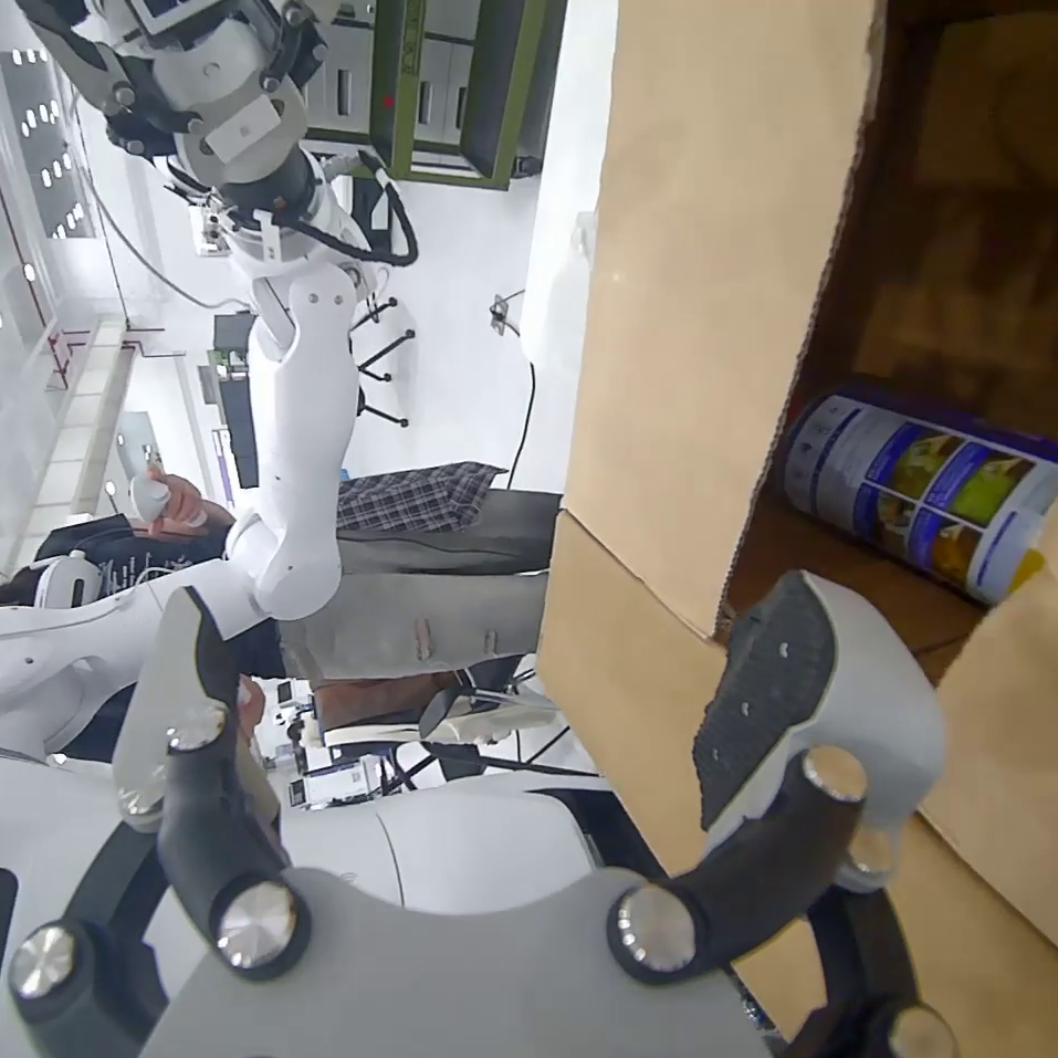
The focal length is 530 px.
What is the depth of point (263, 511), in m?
0.527
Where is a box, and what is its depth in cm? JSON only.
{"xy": [929, 196], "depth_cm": 22.0}
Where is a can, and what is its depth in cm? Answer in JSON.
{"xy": [949, 492], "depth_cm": 19.0}
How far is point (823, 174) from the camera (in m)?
0.119
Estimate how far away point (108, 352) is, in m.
5.369
